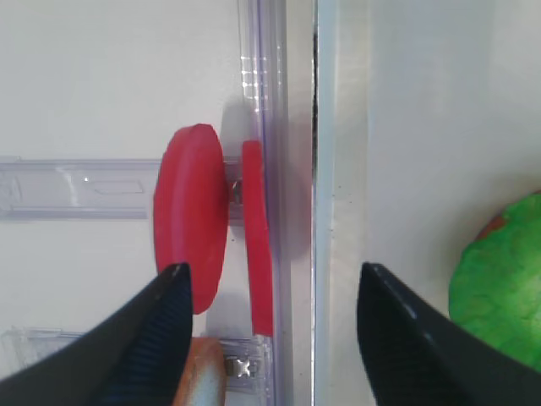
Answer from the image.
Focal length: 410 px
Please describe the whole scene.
Pale, flat surfaces are divided by clear and whitish plastic strips running up and across the view. Two red pieces, one rounded and one narrow, sit left of the middle, with an orange-brown object below them and a shiny green object with a bit of red at the right edge. Two dark gripper fingers reach in from the bottom.
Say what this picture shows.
It is a close view past two dark gripper fingers of red, green and orange-brown objects among pale panels and clear plastic strips.
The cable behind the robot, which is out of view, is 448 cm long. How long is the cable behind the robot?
The cable is 448 cm long.
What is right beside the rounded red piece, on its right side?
A narrow red strip
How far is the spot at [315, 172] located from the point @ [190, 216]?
roughly 8.3 centimetres
